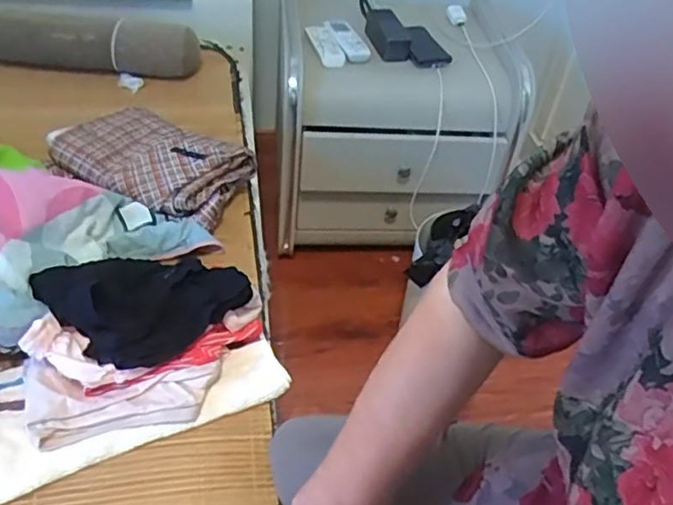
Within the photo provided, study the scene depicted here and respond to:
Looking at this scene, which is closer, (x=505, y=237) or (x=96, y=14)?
(x=505, y=237)

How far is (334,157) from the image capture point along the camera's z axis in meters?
1.184

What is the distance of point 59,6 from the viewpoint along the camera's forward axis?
48.95 inches

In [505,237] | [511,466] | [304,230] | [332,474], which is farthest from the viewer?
[304,230]

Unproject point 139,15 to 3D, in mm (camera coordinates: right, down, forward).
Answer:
(-385, -463, 1196)

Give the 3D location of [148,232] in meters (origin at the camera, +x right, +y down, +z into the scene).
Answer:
(-0.237, -0.025, 0.768)

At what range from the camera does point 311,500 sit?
43.7 cm

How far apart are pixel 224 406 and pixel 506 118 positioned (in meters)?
0.844

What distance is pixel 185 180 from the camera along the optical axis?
2.660 feet

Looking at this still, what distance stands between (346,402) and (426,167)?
47.5cm

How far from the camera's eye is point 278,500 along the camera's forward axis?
57.4cm

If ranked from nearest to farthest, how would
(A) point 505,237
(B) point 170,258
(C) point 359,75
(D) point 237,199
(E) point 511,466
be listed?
(A) point 505,237 → (E) point 511,466 → (B) point 170,258 → (D) point 237,199 → (C) point 359,75

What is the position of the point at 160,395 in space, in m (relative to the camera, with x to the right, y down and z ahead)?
(-0.176, 0.143, 0.609)

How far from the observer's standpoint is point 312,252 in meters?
1.394

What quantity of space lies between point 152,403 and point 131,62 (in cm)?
74.1

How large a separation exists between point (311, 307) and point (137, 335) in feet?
2.397

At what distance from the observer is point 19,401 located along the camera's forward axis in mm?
616

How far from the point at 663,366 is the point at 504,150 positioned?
3.286 ft

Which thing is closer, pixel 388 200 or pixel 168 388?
pixel 168 388

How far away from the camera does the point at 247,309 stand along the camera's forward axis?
69.5 centimetres

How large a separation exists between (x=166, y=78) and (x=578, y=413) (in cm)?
101.5

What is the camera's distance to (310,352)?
1229 mm
